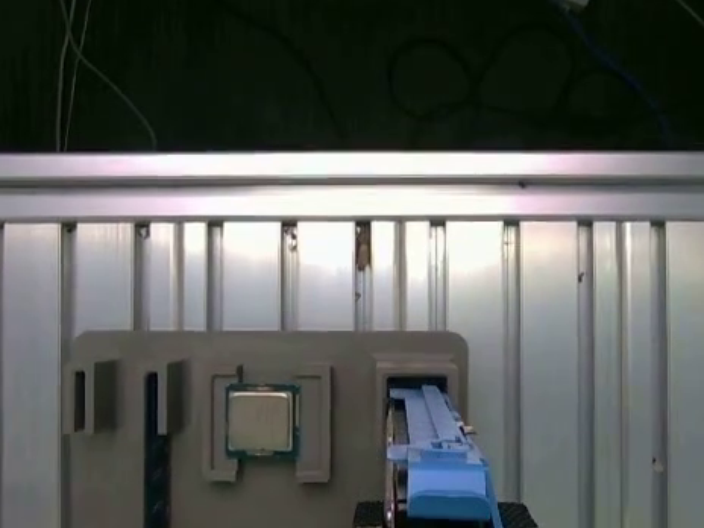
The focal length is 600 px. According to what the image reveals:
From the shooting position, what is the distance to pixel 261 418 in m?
0.302

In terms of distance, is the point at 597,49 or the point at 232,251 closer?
the point at 232,251

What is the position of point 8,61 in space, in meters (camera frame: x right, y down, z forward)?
(-0.669, -0.394, 1.242)

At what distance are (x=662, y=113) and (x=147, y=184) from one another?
3.588 feet

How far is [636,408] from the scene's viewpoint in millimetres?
309

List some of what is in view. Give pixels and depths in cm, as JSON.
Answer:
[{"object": "small square silver chip", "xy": [261, 422], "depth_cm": 30.2}]

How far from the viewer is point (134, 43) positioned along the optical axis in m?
1.220

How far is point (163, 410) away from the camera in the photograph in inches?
11.63

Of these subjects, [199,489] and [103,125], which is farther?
[103,125]

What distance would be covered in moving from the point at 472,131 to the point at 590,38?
29.4cm

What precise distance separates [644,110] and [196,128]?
34.01 inches

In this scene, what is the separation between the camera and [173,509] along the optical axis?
1.032 feet

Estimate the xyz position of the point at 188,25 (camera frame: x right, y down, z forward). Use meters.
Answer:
(-0.314, -0.462, 1.212)

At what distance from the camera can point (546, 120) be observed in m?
1.145

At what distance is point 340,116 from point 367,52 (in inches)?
5.29

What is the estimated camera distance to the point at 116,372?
32.0cm

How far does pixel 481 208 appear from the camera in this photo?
323mm

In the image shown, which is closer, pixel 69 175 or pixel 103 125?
pixel 69 175
